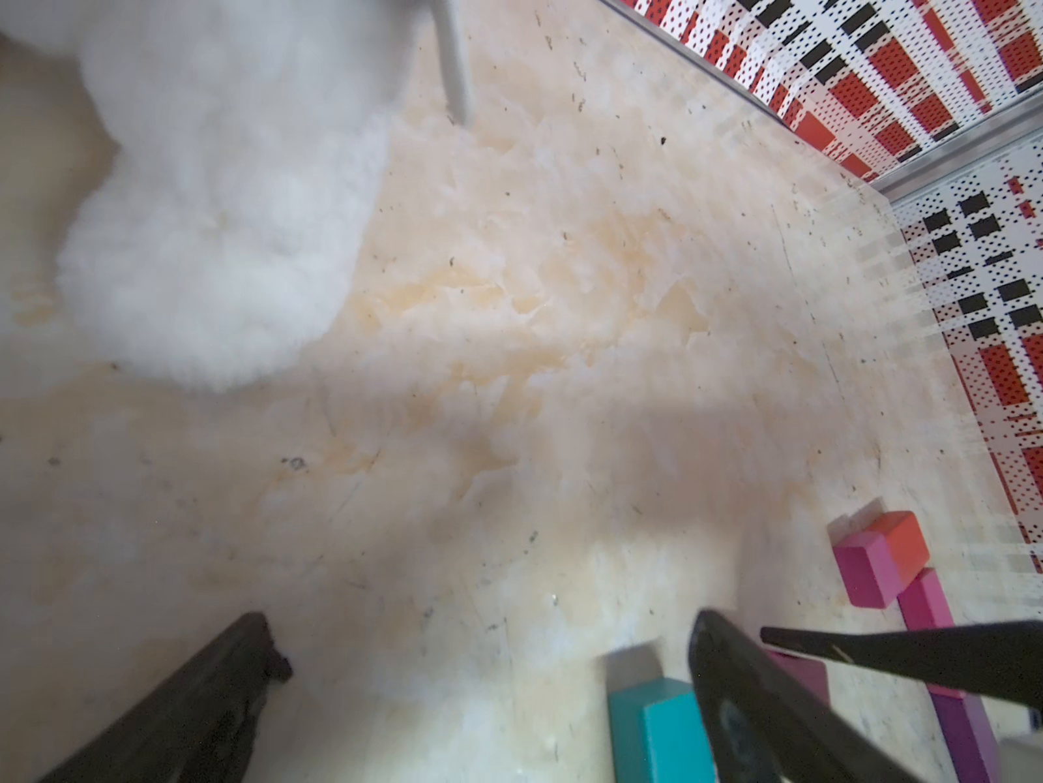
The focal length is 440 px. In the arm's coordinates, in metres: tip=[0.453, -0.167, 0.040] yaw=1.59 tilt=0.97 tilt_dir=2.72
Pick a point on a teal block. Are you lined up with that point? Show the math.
Teal block: at (662, 752)
Going straight down, the gripper lands at: (419, 623)
Gap right in the picture ~ 0.073 m
Gap up in the picture ~ -0.034 m
Picture right, in the arm's axes = (cos(yaw), sin(yaw)) = (cos(1.59), sin(1.59)) = (-0.019, 1.000)
Picture up, in the arm's axes = (-sin(yaw), cos(yaw)) = (-1.000, -0.019)
Move = gap right * picture right + gap up * picture up = 0.073 * (-0.019, 1.000) + (-0.034) * (-1.000, -0.019) = (0.033, 0.074) m
Target = tip + move = (0.453, -0.167) + (0.033, 0.074) = (0.486, -0.093) m
Distance to move = sqrt(0.033**2 + 0.074**2) = 0.081 m
Lined up (within 0.02 m)? 0.081 >= 0.02, so no
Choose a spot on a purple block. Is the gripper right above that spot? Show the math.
Purple block: at (862, 552)
Going straight down, the gripper lands at: (419, 623)
Gap right in the picture ~ 0.249 m
Gap up in the picture ~ 0.020 m
Picture right, in the arm's axes = (cos(yaw), sin(yaw)) = (cos(1.59), sin(1.59)) = (-0.019, 1.000)
Picture up, in the arm's axes = (-sin(yaw), cos(yaw)) = (-1.000, -0.019)
Move = gap right * picture right + gap up * picture up = 0.249 * (-0.019, 1.000) + 0.020 * (-1.000, -0.019) = (-0.025, 0.249) m
Target = tip + move = (0.453, -0.167) + (-0.025, 0.249) = (0.428, 0.082) m
Distance to move = sqrt((-0.025)**2 + 0.249**2) = 0.250 m
Lined up (within 0.02 m)? 0.250 >= 0.02, so no
